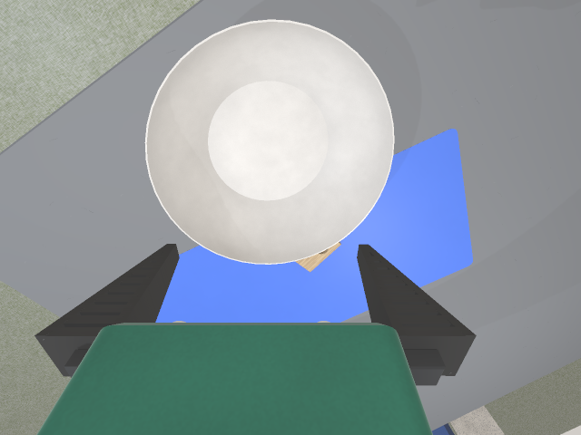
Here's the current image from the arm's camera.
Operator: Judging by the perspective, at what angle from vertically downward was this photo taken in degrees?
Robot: 30
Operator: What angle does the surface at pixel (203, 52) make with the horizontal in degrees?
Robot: 66
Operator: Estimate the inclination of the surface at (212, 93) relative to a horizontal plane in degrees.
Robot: 45
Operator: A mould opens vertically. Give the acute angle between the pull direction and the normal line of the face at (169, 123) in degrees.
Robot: 56
